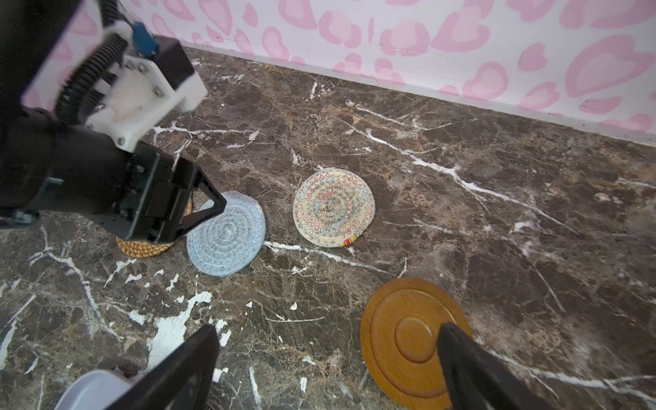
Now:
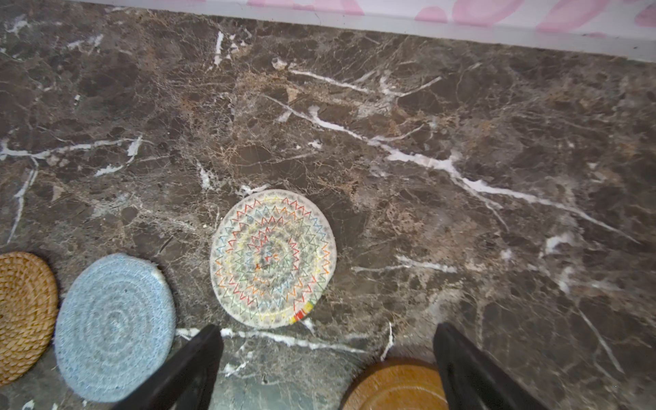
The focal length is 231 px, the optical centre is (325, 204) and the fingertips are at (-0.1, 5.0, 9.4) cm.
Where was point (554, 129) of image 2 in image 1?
[523, 160]
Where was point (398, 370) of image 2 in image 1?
[409, 280]
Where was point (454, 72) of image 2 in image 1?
[460, 121]
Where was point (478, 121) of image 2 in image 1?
[473, 149]
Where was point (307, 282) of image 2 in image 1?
[354, 223]
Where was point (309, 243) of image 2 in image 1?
[358, 202]
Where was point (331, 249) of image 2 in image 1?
[372, 206]
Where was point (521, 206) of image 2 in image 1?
[499, 201]
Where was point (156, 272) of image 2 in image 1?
[258, 205]
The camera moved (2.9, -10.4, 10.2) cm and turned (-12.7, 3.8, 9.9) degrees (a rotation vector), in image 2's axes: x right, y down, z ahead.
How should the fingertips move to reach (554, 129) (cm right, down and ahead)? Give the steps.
In image 1: (523, 160)
Lens distortion: small
With the camera's turn undone = (523, 160) rotated by (12.7, -3.8, -9.9) degrees = (498, 74)
Shift in x = 498 - 554 = -56 px
Pixels from centre = 498 - 325 = 173 px
Depth = (focal length * move right - pixels from centre * move ahead) / shift = (231 * 2.9 - 173 * 10.2) / (-56) = (669.9 - 1764.6) / (-56) = -1094.7 / (-56) = 19.5 cm
Right of the camera: about 19.4 cm
Down from the camera: about -6.0 cm
From the fingertips = (right, down, depth) - fingertips = (19.4, -6.0, 19.5) - (-0.1, 5.0, 9.4) = (19.5, -11.0, 10.1) cm
If I closed now, would that point be between the fingertips? no
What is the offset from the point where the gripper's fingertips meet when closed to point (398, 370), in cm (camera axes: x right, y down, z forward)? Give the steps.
In image 1: (409, 280)
Lens distortion: small
With the camera's turn undone = (409, 280) rotated by (12.7, -3.8, -9.9) degrees = (396, 212)
Shift in y = 212 - 370 = -158 px
Pixels from centre = 212 - 204 = 8 px
Depth = (focal length * move down - pixels from centre * move ahead) / shift = (231 * (-10.4) - 8 * 10.2) / (-158) = (-2402.4 - 81.6) / (-158) = -2484 / (-158) = 15.7 cm
Right of the camera: about 5.0 cm
Down from the camera: about 10.6 cm
From the fingertips = (right, down, depth) - fingertips = (5.0, 10.6, 15.7) - (-0.1, 5.0, 9.4) = (5.1, 5.6, 6.3) cm
If I closed now, would that point be between the fingertips? no
